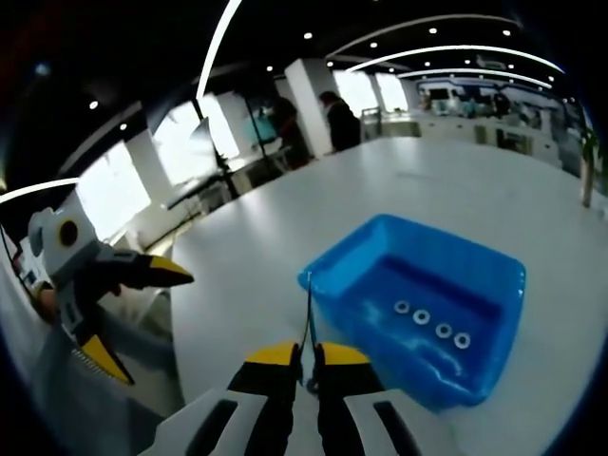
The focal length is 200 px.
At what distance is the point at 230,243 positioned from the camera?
40.7 centimetres

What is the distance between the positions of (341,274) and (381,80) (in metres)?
6.352

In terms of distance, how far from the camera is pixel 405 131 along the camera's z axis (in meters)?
2.486

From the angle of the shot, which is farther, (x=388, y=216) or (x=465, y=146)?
(x=465, y=146)

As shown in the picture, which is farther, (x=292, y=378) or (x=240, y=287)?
(x=240, y=287)

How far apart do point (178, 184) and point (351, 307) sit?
13.609 ft

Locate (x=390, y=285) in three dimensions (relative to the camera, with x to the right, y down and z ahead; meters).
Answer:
(0.090, 0.044, 0.198)

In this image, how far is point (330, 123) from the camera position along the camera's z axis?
5.261ft

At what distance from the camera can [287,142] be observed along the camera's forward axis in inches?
87.68

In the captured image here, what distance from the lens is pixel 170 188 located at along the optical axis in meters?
3.178

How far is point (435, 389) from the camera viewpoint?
95mm

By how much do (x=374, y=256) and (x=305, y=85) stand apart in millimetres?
4042

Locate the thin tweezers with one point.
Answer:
[309,318]

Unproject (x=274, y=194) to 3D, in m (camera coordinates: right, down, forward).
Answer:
(-0.100, -0.153, 0.606)

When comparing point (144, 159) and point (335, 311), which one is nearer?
point (335, 311)

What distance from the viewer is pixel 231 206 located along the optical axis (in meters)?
0.650

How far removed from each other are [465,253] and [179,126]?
14.278 ft

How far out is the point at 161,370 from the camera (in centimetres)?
16.6

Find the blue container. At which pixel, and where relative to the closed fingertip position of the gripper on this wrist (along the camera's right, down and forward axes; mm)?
(427, 309), offset (109, 0, 33)
